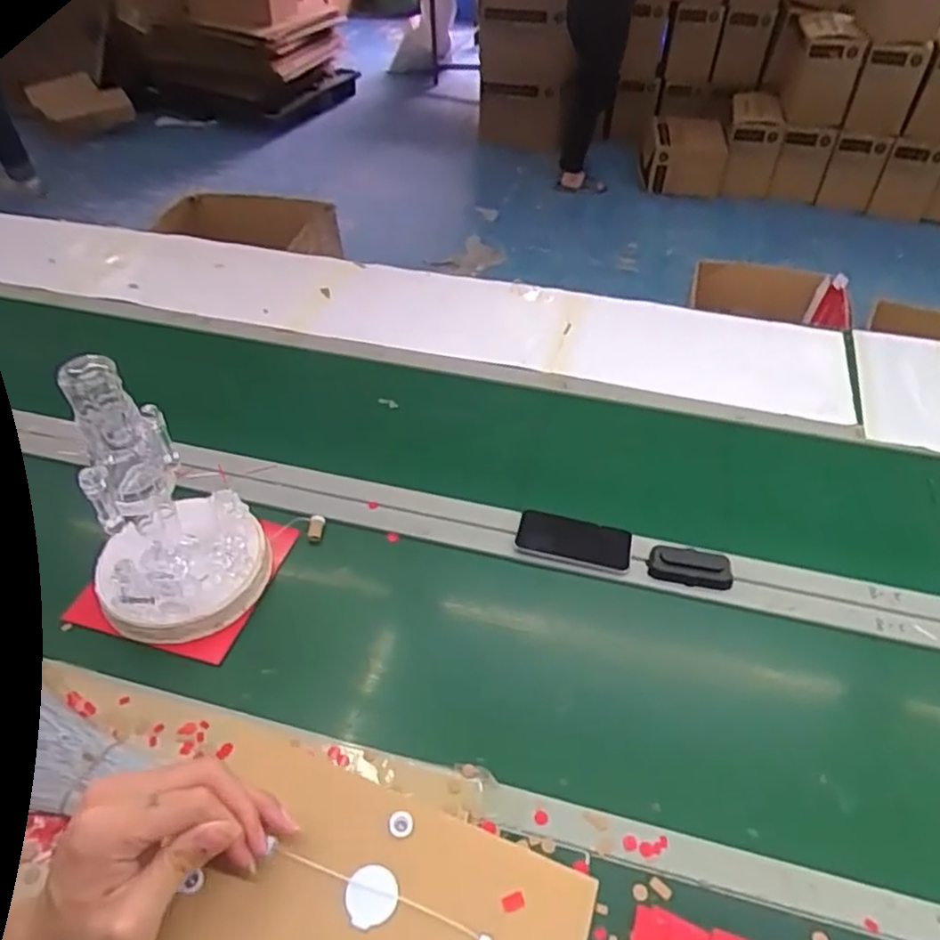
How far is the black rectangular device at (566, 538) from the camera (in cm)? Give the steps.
Endpoints: (517, 529), (630, 554)
Real span ≈ 16.0 cm
Apparent span = √((630 − 517)² + (554 − 529)²) = 116 px
Focal length ≈ 680 px
Depth = focal length × real span ÷ apparent span = 680 × 16.0 ÷ 116 = 93.8 cm
